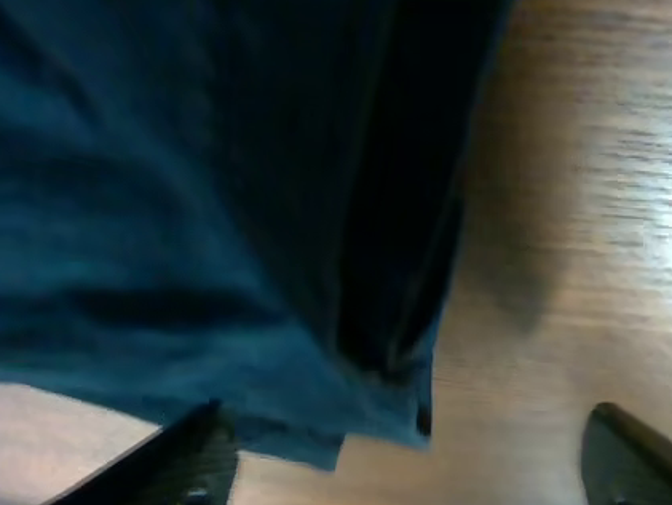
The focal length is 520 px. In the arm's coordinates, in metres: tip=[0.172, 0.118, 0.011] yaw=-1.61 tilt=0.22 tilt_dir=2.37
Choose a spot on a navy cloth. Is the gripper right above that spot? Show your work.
Navy cloth: pixel (187, 111)
Where the gripper would land: (418, 369)
Offset right in the picture ≈ -0.040 m
Offset up in the picture ≈ 0.050 m
Picture right, in the arm's axes = (cos(yaw), sin(yaw)) = (cos(-1.61), sin(-1.61)) = (-0.039, -0.999)
Picture up, in the arm's axes = (-sin(yaw), cos(yaw)) = (0.999, -0.039)
Move = offset right × picture right + offset up × picture up = -0.040 × (-0.039, -0.999) + 0.050 × (0.999, -0.039) = (0.052, 0.038) m
Goal = tip + move = (0.172, 0.118) + (0.052, 0.038) = (0.224, 0.156) m
Length of the move = √(0.052² + 0.038²) = 0.064 m
Lined up (within 0.02 m)? 0.064 ≥ 0.02, so no
